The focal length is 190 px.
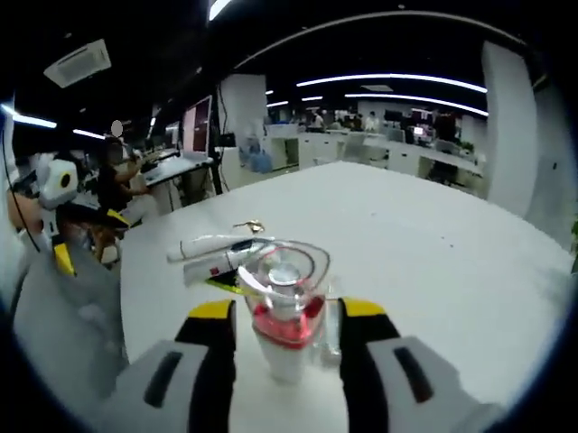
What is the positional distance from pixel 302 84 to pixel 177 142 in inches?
196.43

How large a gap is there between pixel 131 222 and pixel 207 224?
132.4 cm

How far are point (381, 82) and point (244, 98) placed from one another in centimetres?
401.2

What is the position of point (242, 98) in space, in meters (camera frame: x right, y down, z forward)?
(-1.153, -3.036, 4.136)

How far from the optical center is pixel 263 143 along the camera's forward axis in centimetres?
371.7

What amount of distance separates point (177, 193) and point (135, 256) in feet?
5.279

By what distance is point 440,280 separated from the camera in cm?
23.4

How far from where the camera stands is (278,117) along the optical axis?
5036 mm

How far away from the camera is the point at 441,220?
408 millimetres

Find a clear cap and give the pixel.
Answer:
(284,311)

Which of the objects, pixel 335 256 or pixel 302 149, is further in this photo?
pixel 302 149

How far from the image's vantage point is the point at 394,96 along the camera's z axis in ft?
13.343

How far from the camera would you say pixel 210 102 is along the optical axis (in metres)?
0.544

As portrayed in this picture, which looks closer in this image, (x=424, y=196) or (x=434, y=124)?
(x=424, y=196)

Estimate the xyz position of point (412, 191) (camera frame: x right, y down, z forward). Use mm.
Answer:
(478, -92, 605)

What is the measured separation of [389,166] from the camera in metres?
1.974

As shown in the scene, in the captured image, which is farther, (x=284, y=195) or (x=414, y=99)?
(x=414, y=99)

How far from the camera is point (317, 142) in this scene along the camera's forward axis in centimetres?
265.3
